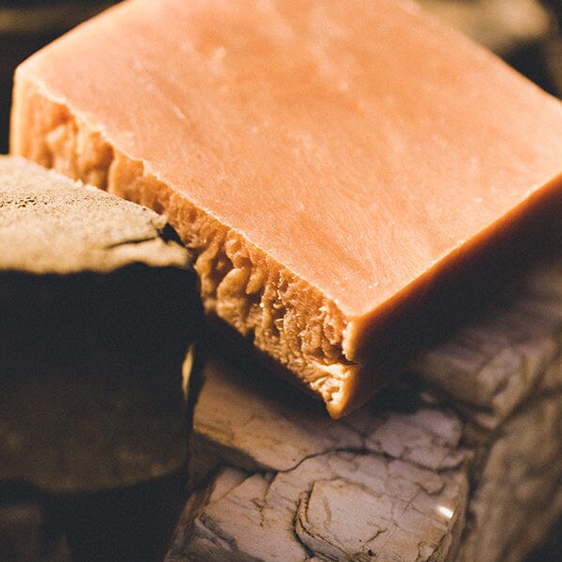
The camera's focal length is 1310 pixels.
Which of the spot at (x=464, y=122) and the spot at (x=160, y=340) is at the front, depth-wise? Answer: the spot at (x=160, y=340)
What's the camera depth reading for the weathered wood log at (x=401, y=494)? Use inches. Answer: approximately 6.7 inches
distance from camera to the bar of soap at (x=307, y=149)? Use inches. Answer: approximately 6.9 inches
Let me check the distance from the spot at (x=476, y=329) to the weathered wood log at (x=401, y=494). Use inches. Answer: approximately 1.3 inches
